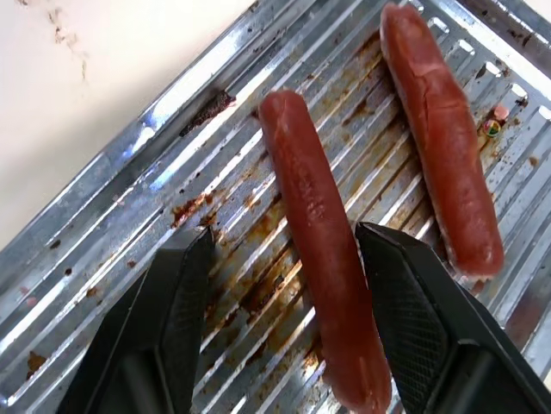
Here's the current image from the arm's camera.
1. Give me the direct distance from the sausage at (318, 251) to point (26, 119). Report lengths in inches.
4.0 inches
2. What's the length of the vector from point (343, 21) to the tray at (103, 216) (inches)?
4.3 inches
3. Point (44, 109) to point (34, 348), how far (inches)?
2.9 inches
